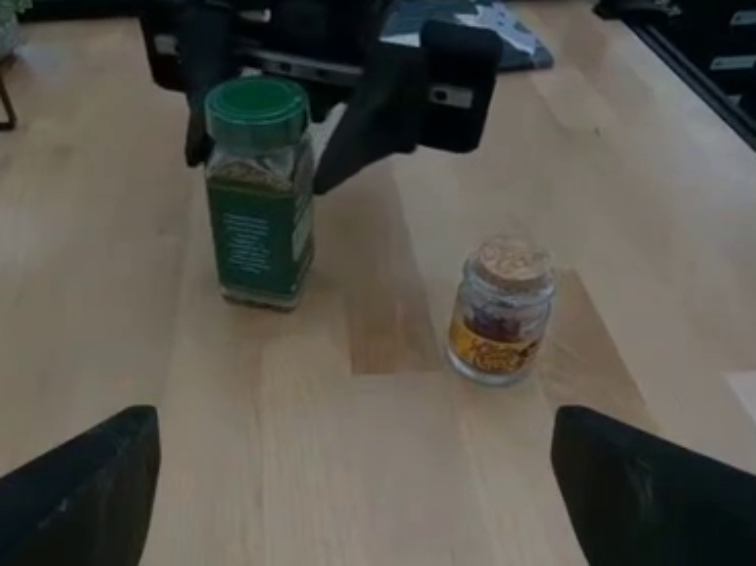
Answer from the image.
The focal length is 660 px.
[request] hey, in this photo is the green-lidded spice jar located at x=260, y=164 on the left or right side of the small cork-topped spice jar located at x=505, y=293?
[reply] left
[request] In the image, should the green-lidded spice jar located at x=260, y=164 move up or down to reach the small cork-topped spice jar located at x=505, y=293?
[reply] down
